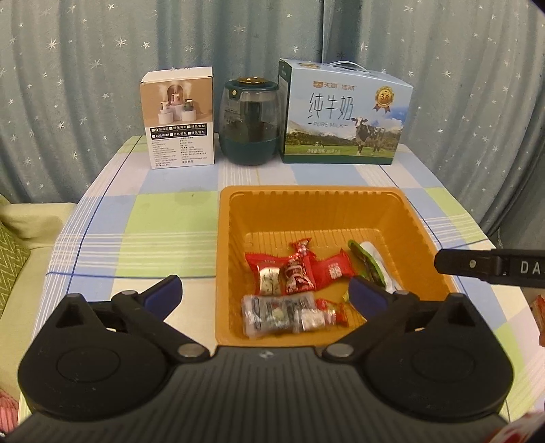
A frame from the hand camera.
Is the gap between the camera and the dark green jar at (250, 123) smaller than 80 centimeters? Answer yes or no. Yes
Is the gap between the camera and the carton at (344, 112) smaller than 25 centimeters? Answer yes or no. No
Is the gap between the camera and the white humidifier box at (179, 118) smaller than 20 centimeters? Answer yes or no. No
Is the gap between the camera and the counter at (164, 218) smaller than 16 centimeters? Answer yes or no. No
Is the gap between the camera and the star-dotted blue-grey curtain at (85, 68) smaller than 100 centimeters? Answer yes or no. Yes
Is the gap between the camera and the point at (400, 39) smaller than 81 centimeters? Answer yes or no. Yes
